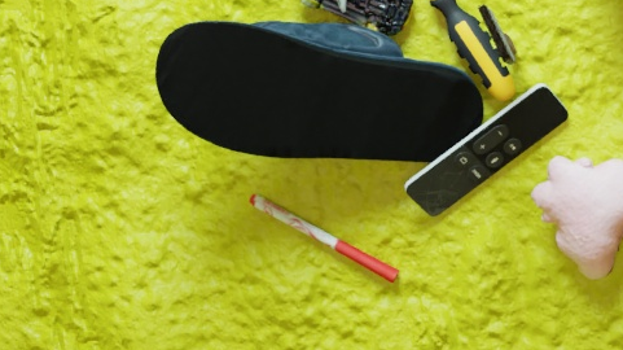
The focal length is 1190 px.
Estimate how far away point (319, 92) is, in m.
0.935
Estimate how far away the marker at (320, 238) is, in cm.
100.9
